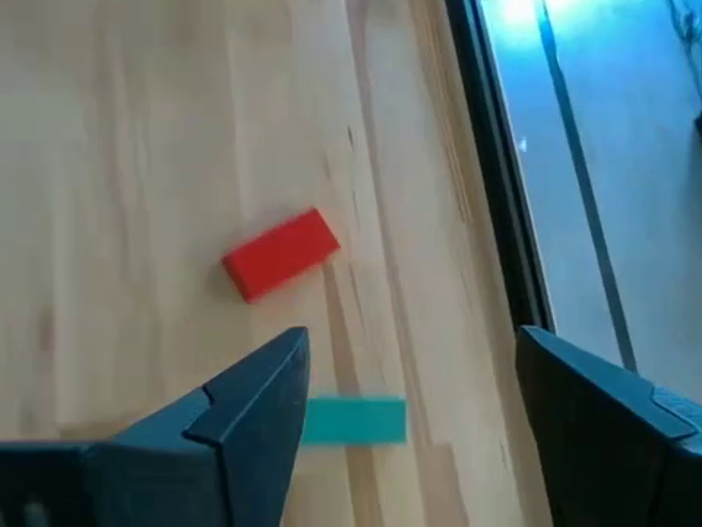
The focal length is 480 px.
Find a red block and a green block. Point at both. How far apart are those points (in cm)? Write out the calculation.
Red block: pixel (297, 243), depth ≈ 26.9 cm
Green block: pixel (356, 422), depth ≈ 26.1 cm
Difference in the image plane ≈ 10.4 cm
Depth difference = 26.9 - 26.1 = 0.8 cm
Distance = √(difference in the image plane² + depth difference²) = √(10.4² + 0.8²) = 10.4 cm
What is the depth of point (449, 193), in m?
0.35
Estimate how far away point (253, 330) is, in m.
0.26
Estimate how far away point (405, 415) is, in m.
0.29
